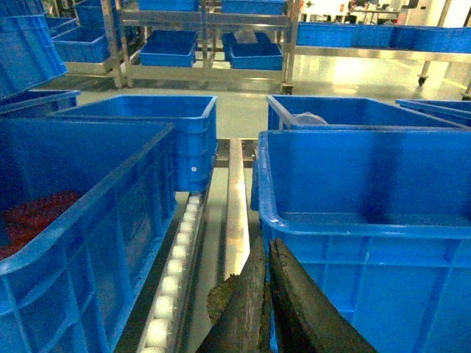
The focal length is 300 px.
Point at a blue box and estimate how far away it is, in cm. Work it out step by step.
Position in the image: (32, 62)
Endpoints: (33, 16), (33, 87)
Size in pixels = 87 − 16 = 71 px
Real size ≈ 19.5 cm
Distance from the camera = focal length × real size ÷ size in pixels = 300 × 19.5 ÷ 71 = 82.4 cm
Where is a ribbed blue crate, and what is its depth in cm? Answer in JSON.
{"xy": [369, 206], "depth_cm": 55.5}
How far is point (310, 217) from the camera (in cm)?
55.1
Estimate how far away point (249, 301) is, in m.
0.074
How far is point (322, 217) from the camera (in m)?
0.553
